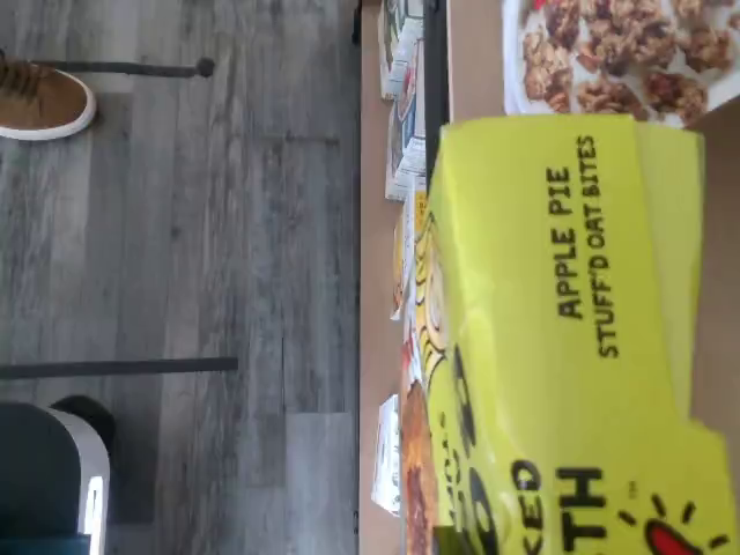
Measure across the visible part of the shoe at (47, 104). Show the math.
Physical size ≈ 10.6 cm
Edges: (47, 67), (47, 139)
Size in the image = 139 - 67 = 72 px
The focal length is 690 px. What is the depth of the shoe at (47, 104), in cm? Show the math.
Depth = focal length × physical size / size in the image = 690 × 10.6 / 72 = 101.6 cm
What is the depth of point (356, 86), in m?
1.14
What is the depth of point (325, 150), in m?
1.10
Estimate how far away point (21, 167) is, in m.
1.05
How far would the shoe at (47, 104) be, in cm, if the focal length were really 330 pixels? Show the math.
Depth = focal length × physical size / size in the image = 330 × 10.6 / 72 = 48.6 cm
